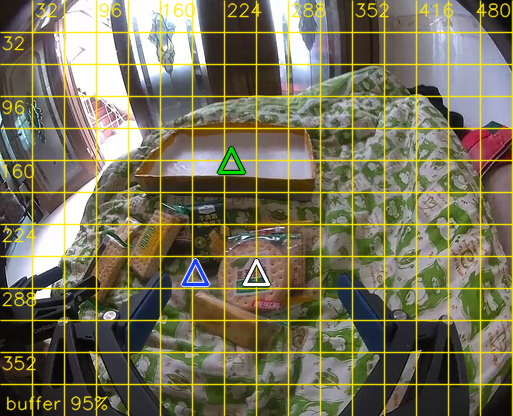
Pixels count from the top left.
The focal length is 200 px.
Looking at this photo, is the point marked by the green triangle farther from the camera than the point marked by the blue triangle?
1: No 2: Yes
2: Yes
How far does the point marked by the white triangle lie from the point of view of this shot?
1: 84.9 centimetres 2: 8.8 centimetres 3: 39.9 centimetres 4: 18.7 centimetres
4: 18.7 centimetres
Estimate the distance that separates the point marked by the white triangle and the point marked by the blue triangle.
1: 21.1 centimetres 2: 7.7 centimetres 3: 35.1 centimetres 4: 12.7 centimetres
2: 7.7 centimetres
